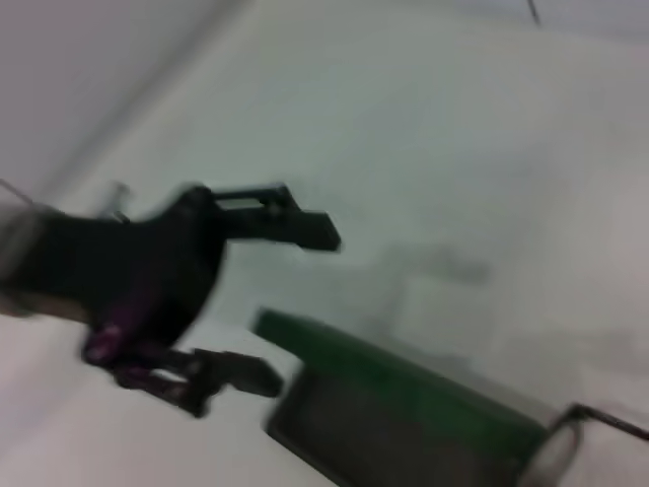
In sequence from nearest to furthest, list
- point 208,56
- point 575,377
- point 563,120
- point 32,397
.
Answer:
point 575,377, point 563,120, point 32,397, point 208,56

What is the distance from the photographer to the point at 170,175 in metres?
0.595

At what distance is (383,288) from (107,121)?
17.53 inches

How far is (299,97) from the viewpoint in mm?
559

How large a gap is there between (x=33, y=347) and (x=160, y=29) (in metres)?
0.371

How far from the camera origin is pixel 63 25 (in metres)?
0.637

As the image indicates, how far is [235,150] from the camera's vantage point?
22.23 inches

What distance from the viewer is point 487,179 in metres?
0.424

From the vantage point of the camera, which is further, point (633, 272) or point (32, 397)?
point (32, 397)

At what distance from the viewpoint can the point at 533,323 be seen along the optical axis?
361mm

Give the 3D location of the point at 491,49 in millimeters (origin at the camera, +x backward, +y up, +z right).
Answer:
(-483, 153, 125)

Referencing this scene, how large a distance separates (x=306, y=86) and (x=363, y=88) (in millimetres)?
65

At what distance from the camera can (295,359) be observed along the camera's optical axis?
16.70 inches

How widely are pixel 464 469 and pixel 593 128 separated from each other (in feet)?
0.766

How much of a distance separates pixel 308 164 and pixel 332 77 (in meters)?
0.097

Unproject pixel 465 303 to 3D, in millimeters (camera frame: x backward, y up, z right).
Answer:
(-386, -37, 84)

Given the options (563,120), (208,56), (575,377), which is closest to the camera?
(575,377)

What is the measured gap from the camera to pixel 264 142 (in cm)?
55.1

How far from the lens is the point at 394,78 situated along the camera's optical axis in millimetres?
511

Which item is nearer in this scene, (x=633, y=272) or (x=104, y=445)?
(x=633, y=272)

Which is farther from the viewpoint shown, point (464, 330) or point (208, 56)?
point (208, 56)

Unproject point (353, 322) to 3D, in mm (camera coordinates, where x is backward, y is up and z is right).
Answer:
(-417, -52, 15)

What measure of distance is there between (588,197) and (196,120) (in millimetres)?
393
